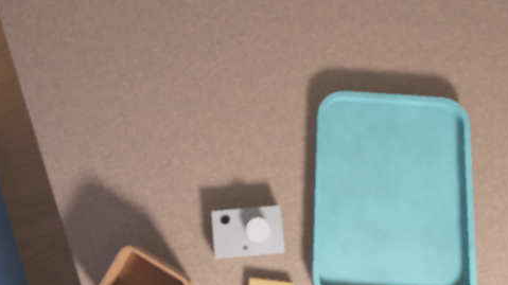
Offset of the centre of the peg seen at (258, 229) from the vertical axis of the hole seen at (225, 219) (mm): 44
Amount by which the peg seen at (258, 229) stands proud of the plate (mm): 14
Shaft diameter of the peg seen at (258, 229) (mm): 30
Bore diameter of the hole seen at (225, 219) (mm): 14
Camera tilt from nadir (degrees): 10
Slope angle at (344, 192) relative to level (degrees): 0
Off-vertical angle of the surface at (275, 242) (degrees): 90
